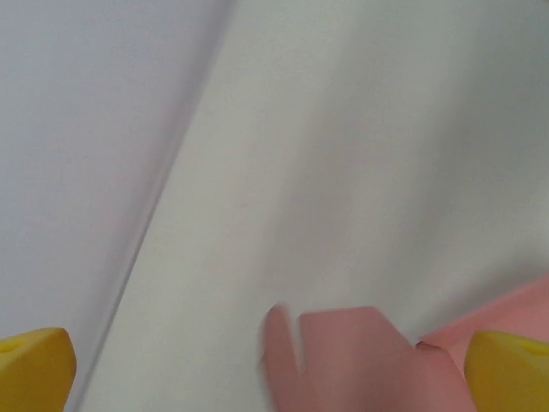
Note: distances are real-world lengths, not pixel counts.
**What distance is there between the spot at pixel (326,61) and the spot at pixel (17,199)?**
approx. 16 inches

**Relative to the camera, is the spot at pixel (524,263) farther off than the spot at pixel (326,61)? Answer yes or no.**
no

**Guess how far the spot at pixel (212,208) is from the lens.**
approx. 19 inches

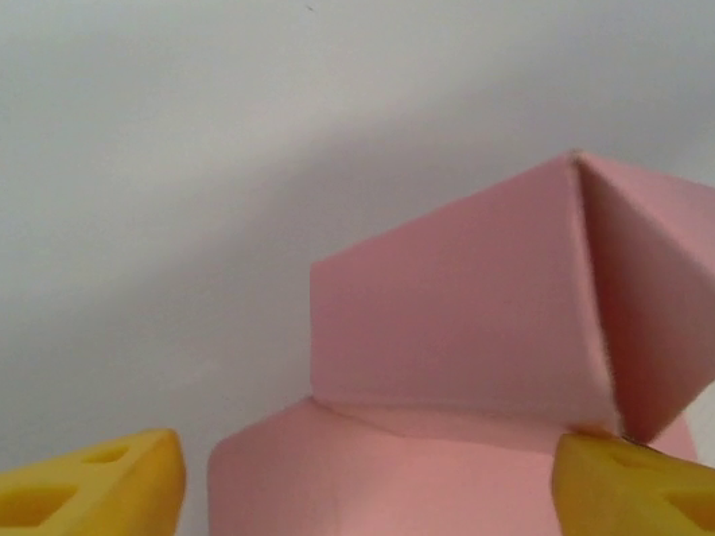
**What distance is there between the spot at pixel (259,135) and the spot at pixel (39,513)?**
approx. 8 inches

**Relative to the camera, is the spot at pixel (555,23) farther off than the spot at pixel (404,193)? Answer yes or no.**
yes

**Guess how far the spot at pixel (275,230) is from the lens.**
approx. 9 inches

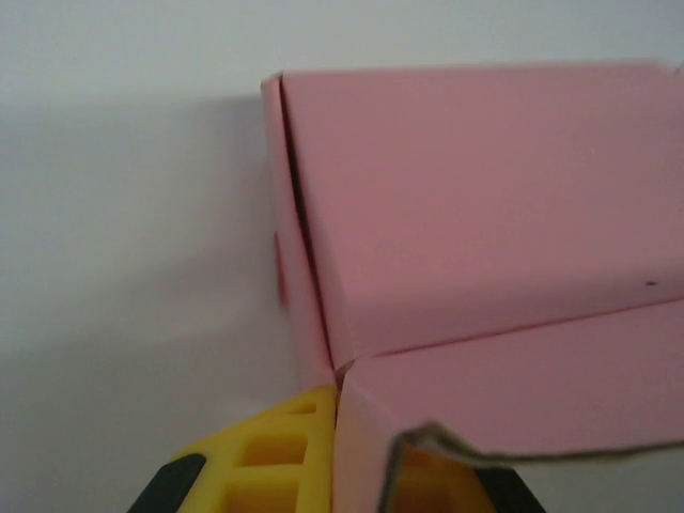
**What distance is there between the spot at pixel (661,477) and the spot at pixel (67,363)?**
approx. 8 inches

**Relative to the camera, is the spot at pixel (106,46) farther off than the spot at pixel (156,480)? Answer yes or no.**
yes

**Guess how far the spot at pixel (254,447) is from the lens.**
approx. 3 inches

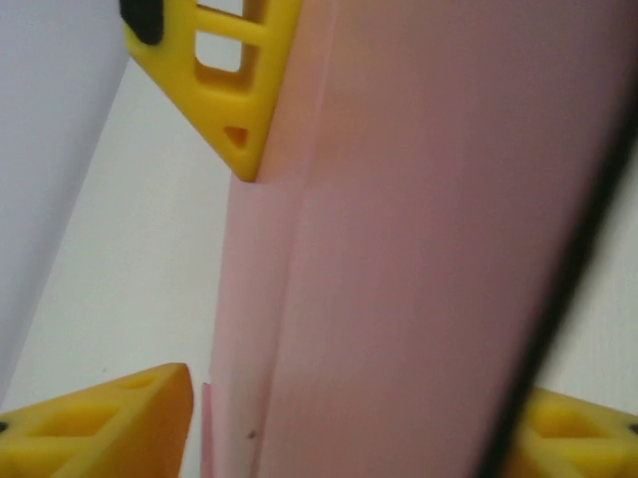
**What distance is there between the spot at pixel (175,196) and the spot at pixel (52,51)?**
approx. 12 inches

**Relative to the camera, is the spot at pixel (52,51) farther off than the spot at pixel (175,196)? Answer yes or no.**
yes

**Guess how far the spot at pixel (109,83) is from the lens.**
approx. 23 inches

